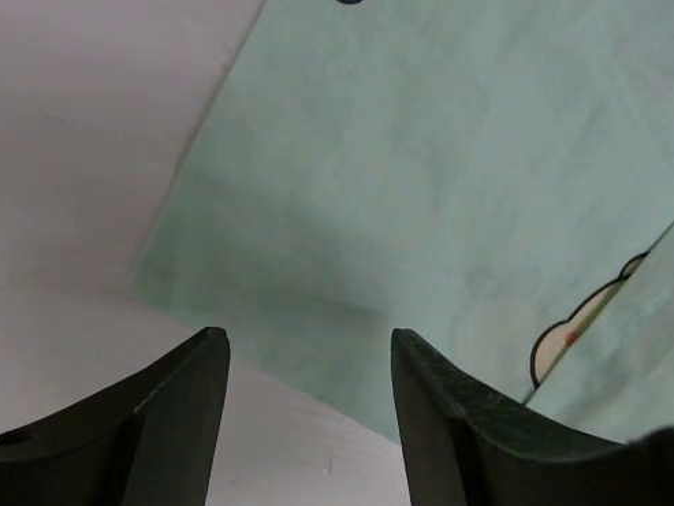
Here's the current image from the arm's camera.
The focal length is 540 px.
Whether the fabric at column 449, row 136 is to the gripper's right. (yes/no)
yes
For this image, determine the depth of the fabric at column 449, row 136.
0.146 m
